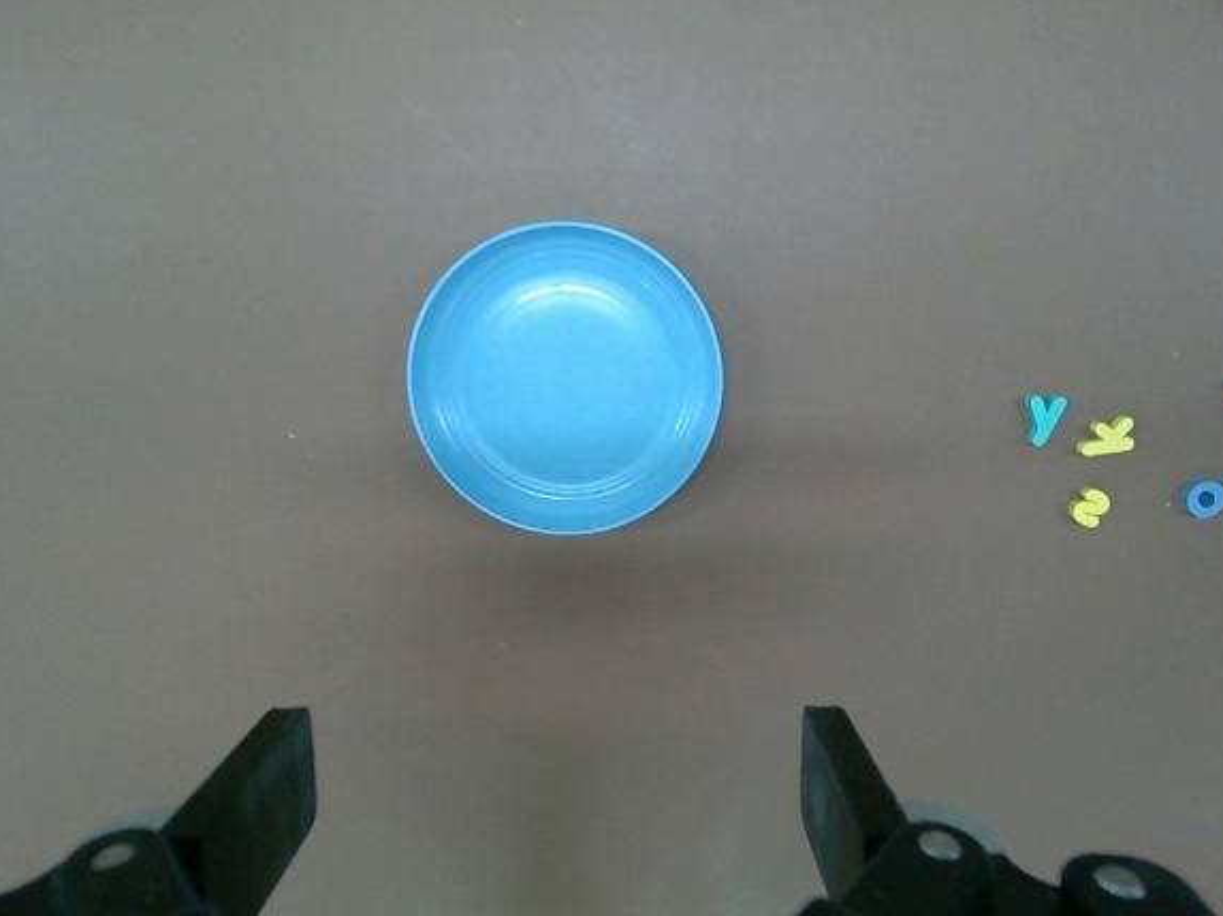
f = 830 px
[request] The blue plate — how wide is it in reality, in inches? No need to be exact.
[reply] 8 inches.
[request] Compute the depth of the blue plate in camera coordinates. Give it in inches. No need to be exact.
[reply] 21 inches.
